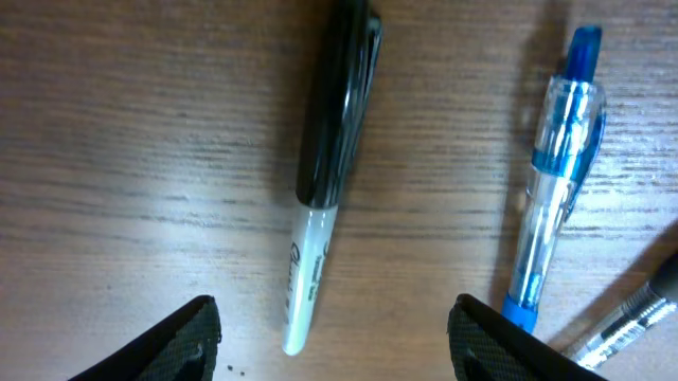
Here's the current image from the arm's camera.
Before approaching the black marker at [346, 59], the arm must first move 0.1 inches right and 2.6 inches up.
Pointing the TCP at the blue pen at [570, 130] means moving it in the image up.
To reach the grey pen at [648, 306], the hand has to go right.
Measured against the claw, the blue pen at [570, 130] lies right.
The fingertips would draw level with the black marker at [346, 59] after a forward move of 0.2 inches.
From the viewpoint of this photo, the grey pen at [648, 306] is 4.7 inches away.
